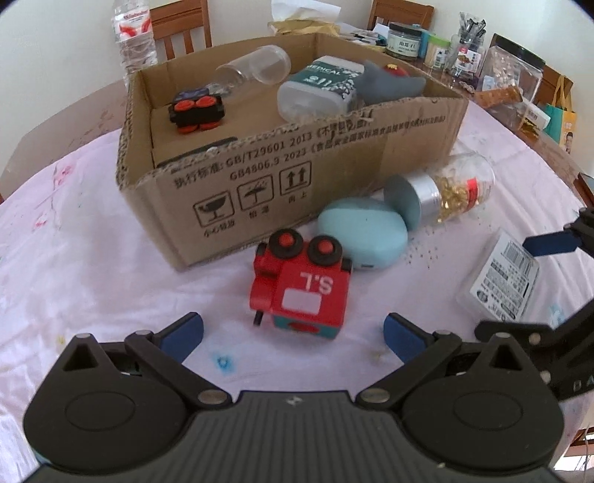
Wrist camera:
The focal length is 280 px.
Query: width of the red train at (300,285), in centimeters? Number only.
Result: 5
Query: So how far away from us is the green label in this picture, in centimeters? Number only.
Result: 21
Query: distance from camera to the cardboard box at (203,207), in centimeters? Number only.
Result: 13
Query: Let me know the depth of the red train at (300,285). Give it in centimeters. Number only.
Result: 13
